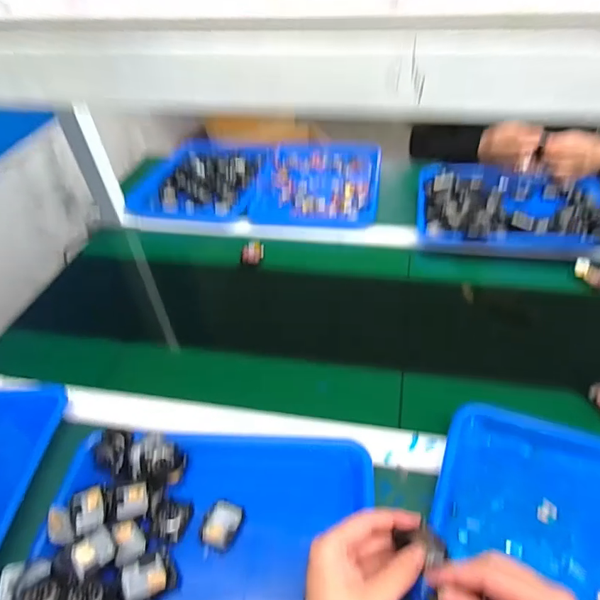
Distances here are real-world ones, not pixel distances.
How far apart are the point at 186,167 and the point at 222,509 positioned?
2.580 ft

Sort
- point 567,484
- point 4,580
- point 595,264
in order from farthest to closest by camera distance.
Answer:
1. point 595,264
2. point 567,484
3. point 4,580

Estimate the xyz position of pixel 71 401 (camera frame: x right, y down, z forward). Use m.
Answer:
(-0.285, 0.129, 0.548)

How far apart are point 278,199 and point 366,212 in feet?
0.594

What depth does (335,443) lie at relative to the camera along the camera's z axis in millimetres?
479

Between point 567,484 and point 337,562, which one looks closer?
point 337,562

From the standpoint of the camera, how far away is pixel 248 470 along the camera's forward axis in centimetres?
47.7

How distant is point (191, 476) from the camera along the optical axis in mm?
475

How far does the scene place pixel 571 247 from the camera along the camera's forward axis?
0.698m

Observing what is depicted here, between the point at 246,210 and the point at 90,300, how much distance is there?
352mm

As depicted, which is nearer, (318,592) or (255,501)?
(318,592)

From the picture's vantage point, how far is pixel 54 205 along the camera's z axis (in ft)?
5.079

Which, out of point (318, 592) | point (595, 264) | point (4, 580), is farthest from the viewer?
point (595, 264)

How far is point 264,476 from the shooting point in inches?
18.56

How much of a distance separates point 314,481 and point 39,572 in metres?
0.270

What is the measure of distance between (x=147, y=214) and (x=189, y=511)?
2.011 ft

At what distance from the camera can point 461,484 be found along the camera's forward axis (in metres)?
0.446

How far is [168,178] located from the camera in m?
0.986

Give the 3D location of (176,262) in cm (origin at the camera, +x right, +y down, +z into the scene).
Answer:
(-25.6, -7.4, 93.4)

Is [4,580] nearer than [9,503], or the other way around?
[4,580]

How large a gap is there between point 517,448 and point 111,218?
0.798m

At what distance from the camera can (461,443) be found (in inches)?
18.65

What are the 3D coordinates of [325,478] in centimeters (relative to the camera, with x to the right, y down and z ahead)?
(2.8, 19.5, 46.1)
